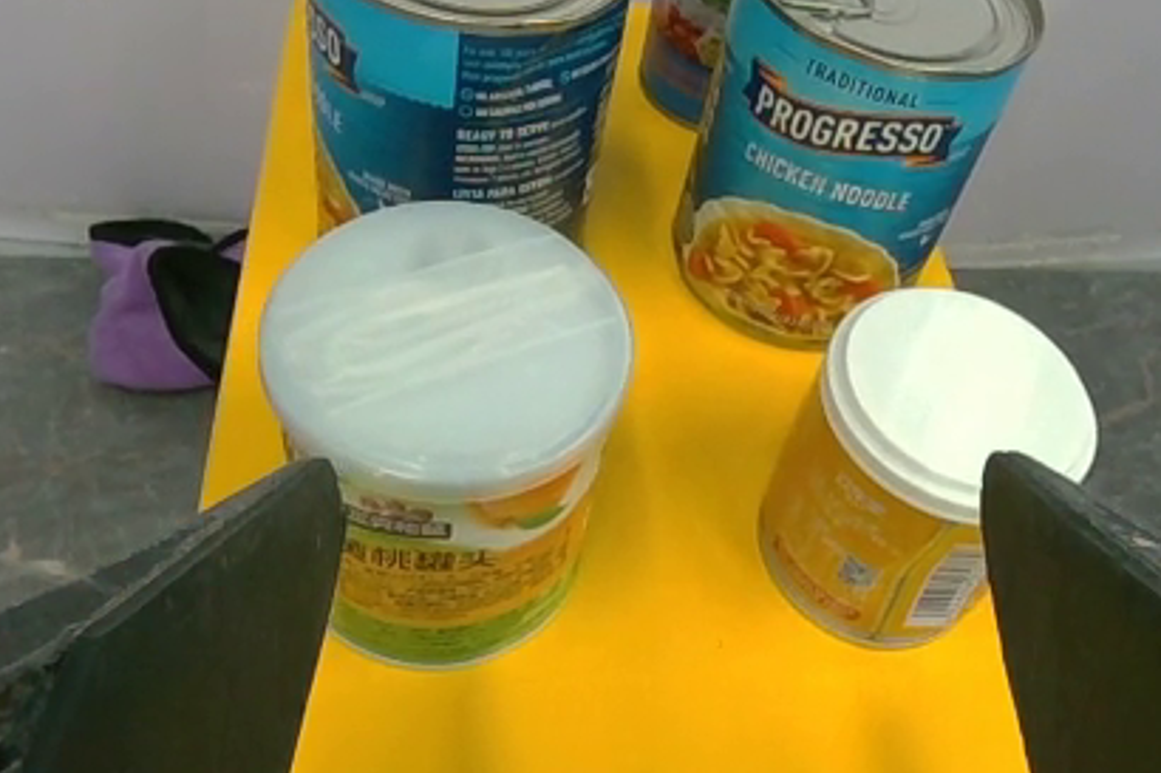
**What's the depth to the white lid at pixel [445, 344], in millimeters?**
222 mm

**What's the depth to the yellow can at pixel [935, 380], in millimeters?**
258 mm

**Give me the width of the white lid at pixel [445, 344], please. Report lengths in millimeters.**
73 mm

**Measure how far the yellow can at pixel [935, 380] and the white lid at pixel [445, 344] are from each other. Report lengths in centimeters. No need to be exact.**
11 cm

